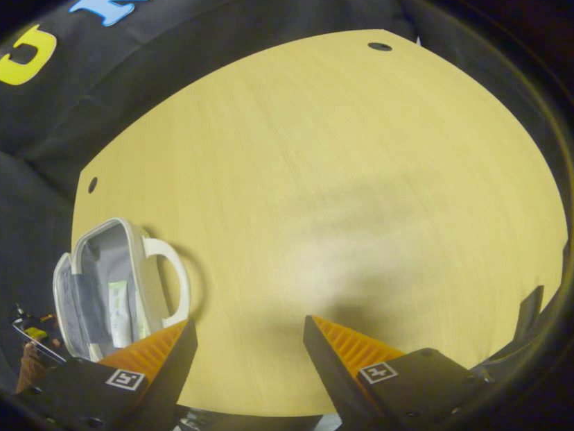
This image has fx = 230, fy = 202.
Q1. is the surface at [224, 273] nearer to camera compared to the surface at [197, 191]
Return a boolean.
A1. true

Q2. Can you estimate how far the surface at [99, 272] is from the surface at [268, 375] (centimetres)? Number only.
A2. 40.5

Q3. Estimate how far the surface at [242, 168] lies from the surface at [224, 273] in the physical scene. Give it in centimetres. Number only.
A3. 16.2

